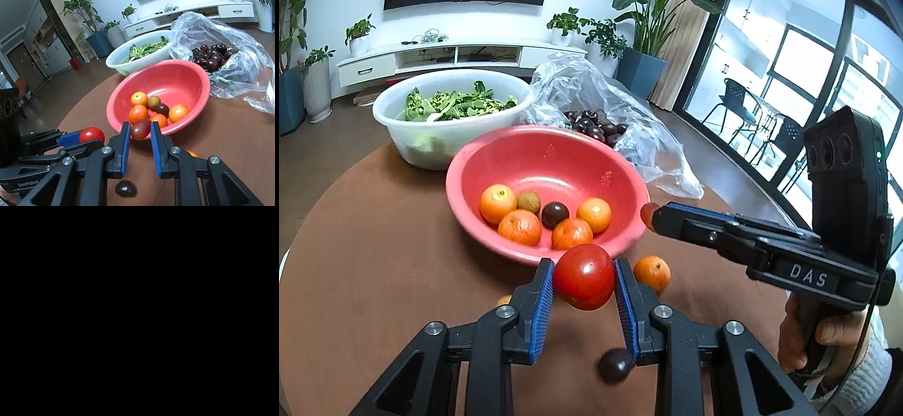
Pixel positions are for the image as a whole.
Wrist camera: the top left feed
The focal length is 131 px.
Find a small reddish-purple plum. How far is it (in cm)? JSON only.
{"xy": [140, 129], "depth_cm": 12.3}
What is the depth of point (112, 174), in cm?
6.5
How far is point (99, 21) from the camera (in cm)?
211.3
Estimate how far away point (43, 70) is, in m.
4.250
